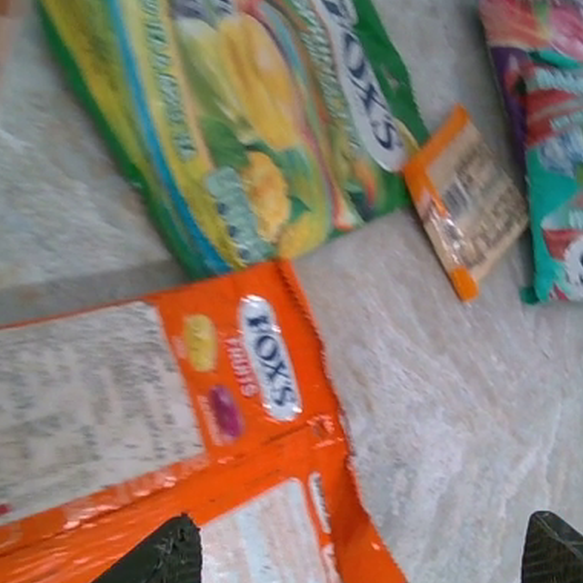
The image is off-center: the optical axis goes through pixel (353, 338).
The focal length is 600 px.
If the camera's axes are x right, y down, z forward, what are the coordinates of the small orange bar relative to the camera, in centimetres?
(5.8, -7.2, 30.7)
